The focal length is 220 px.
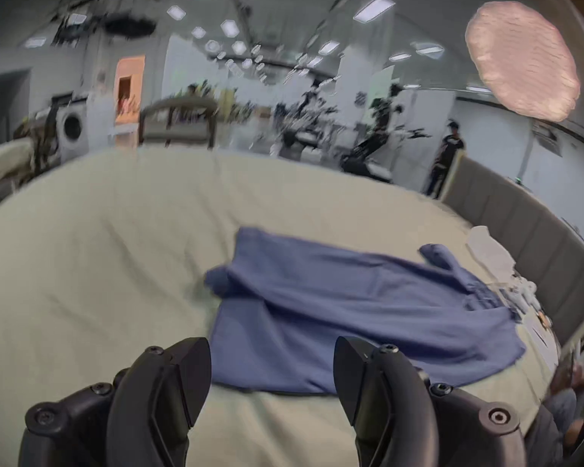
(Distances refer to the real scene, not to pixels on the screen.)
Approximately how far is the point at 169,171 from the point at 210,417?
0.62 meters

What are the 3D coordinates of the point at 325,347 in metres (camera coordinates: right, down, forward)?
(0.038, 0.124, 0.213)

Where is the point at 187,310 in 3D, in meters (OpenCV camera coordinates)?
(-0.116, 0.086, 0.211)

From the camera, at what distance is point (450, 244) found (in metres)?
0.61

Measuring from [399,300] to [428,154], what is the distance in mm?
3076

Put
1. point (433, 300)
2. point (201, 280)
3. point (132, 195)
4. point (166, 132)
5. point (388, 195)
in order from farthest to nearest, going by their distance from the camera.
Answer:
point (166, 132), point (388, 195), point (132, 195), point (433, 300), point (201, 280)

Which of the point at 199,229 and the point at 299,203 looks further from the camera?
the point at 299,203

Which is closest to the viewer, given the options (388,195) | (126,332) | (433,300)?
(126,332)

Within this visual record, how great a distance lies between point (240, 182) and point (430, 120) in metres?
3.22

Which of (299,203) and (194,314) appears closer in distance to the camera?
(194,314)

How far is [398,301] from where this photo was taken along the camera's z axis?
1.023 ft

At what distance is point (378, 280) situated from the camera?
0.34 metres

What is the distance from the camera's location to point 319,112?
3.63 meters

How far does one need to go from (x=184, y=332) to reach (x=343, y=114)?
6.35m

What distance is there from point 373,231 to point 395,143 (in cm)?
365.6

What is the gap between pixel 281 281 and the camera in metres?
0.28

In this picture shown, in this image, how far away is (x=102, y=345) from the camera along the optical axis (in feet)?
0.45

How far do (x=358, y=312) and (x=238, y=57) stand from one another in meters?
7.95

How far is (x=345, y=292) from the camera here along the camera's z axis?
297mm

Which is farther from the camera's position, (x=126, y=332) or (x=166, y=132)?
(x=166, y=132)

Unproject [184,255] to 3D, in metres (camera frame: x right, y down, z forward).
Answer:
(-0.155, 0.031, 0.285)

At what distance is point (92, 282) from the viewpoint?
0.19 metres

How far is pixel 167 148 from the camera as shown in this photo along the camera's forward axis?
0.80 metres
